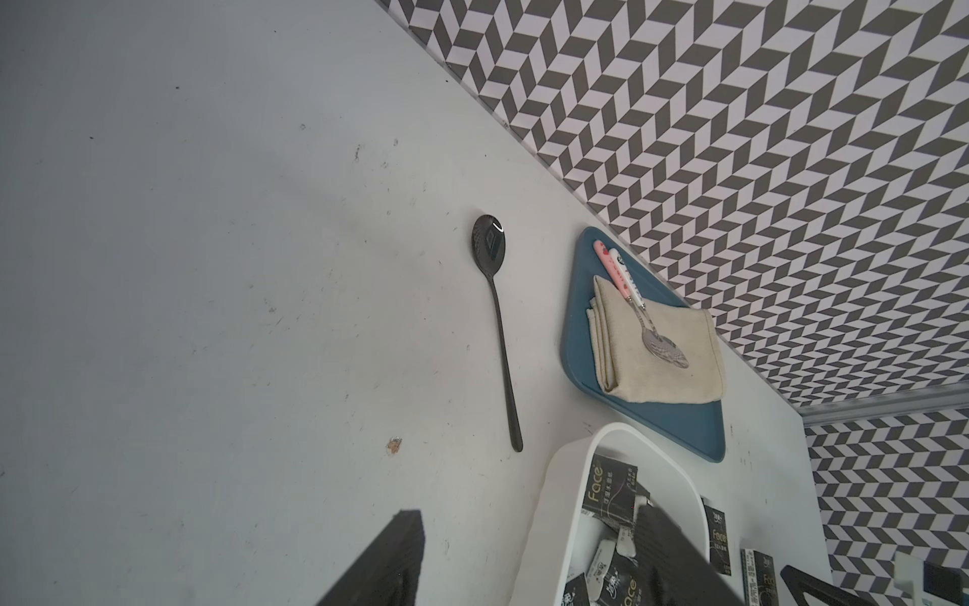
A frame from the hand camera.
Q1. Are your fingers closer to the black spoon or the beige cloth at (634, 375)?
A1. black spoon

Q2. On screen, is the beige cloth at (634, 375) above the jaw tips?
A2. yes

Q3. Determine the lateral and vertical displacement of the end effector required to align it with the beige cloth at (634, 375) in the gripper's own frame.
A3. 14.9 cm to the right and 14.6 cm down

